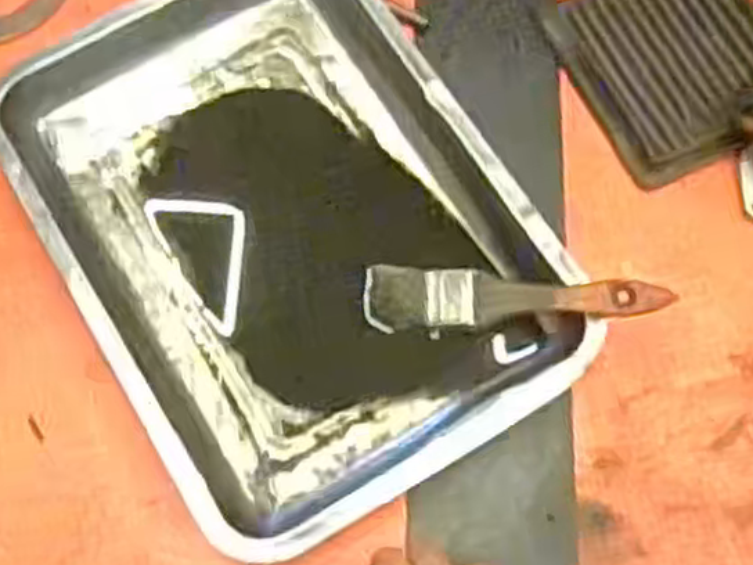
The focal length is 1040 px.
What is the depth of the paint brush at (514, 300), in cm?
59.1
